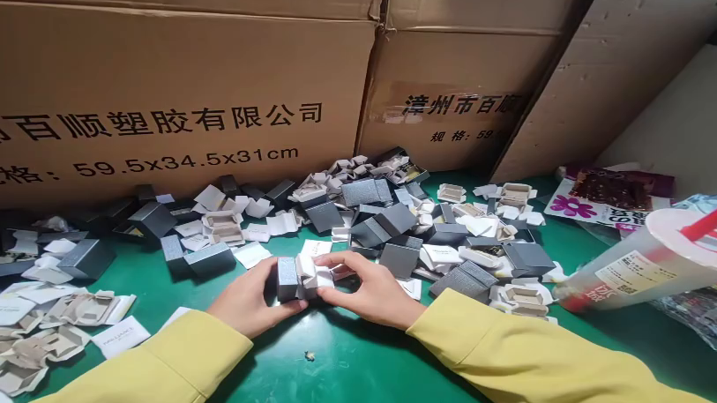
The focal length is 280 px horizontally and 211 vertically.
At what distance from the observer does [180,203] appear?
0.42 metres

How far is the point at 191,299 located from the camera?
0.31 meters

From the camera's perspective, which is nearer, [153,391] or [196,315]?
[153,391]

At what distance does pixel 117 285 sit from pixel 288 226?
0.23 m

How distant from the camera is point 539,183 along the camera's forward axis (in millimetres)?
680

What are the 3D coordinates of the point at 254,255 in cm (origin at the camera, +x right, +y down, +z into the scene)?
(-14.5, 10.0, 37.5)

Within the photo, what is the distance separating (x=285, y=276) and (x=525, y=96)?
0.54 metres

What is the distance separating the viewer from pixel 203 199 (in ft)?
1.36

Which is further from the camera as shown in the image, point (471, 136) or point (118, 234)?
point (471, 136)

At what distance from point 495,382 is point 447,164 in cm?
45.6

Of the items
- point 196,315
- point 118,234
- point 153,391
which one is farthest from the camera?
point 118,234

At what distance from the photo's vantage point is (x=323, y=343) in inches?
11.13

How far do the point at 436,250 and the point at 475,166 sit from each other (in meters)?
0.32

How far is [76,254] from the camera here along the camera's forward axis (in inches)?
11.60

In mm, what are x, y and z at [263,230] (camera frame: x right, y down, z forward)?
(-142, 58, 408)

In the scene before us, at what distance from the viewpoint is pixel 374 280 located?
0.28m

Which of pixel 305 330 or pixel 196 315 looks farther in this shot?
pixel 305 330

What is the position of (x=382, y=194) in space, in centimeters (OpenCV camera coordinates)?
(3.4, -1.4, 42.3)

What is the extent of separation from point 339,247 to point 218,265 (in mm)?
165

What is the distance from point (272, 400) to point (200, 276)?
0.628ft

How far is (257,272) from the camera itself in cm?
28.7

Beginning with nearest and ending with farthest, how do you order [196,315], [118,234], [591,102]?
[196,315]
[118,234]
[591,102]

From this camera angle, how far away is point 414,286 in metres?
0.36
